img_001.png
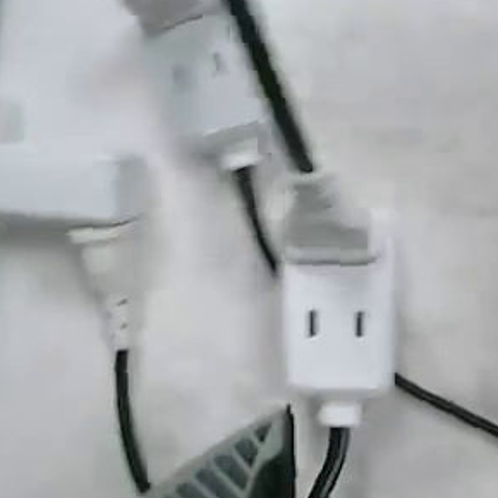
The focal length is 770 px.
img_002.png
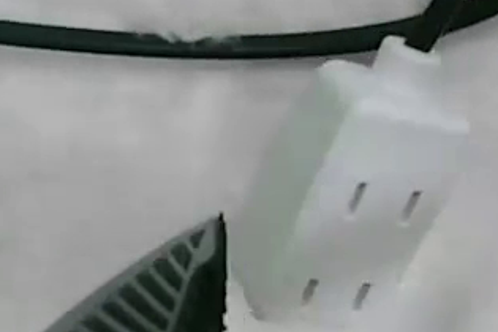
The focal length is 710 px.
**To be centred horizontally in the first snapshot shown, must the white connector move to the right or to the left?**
left

